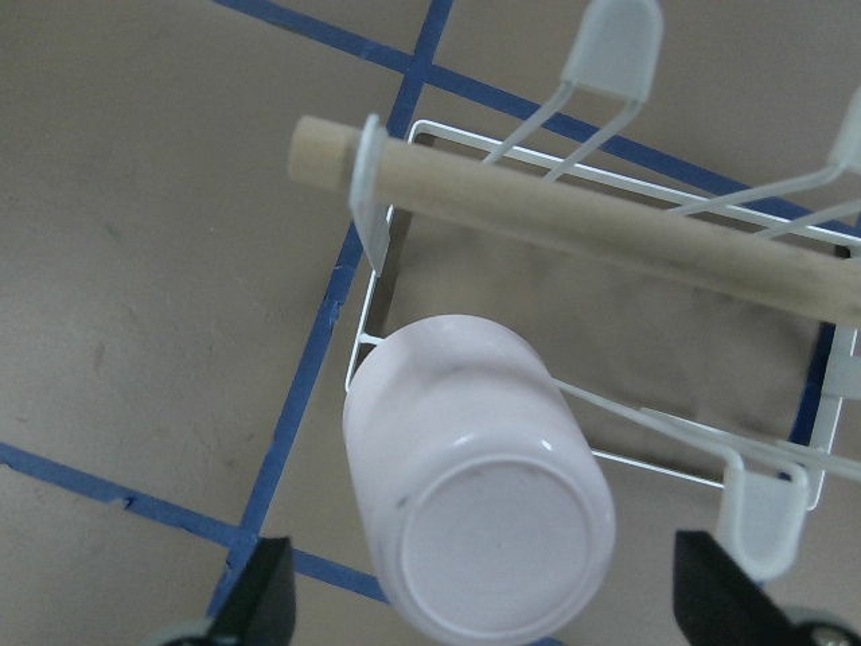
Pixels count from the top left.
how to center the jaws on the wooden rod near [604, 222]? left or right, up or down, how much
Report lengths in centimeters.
2.3 to the right, 8.1 up

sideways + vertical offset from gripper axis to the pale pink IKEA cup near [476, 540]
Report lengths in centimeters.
0.2 to the left, 1.2 up

